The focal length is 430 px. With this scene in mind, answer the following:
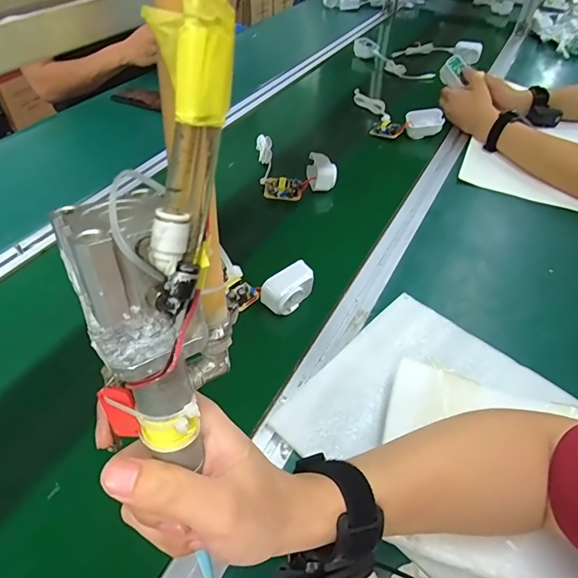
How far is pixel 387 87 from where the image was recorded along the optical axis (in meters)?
1.212

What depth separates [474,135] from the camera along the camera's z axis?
89.0 centimetres

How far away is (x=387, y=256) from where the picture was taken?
0.625 metres

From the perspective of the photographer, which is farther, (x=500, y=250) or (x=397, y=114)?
(x=397, y=114)

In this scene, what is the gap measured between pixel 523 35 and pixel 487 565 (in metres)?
1.721

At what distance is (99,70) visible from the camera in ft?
3.432

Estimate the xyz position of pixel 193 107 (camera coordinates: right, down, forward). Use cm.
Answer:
(-2.5, -4.7, 10.9)

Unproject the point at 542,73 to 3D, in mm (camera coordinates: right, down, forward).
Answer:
(844, -719, 1422)

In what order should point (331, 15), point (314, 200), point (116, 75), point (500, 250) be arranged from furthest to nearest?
point (331, 15) > point (116, 75) > point (314, 200) > point (500, 250)

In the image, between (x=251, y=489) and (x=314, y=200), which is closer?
(x=251, y=489)

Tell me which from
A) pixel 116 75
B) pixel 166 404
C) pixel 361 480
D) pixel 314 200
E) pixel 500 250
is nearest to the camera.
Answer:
pixel 166 404

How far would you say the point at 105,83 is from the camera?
3.502 feet

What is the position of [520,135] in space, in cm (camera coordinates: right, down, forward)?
(43.5, -28.9, 80.2)

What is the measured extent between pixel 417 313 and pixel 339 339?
105 millimetres

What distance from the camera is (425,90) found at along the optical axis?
113.1 centimetres

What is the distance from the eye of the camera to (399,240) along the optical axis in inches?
25.25

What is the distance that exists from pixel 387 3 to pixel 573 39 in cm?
66.3

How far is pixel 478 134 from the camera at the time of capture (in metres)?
0.884

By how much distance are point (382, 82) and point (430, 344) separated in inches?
37.95

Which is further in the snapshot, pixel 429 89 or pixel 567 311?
pixel 429 89

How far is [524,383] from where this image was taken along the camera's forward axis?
1.464 ft

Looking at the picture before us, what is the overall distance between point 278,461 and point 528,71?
1.615 metres

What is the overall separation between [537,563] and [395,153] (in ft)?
2.544
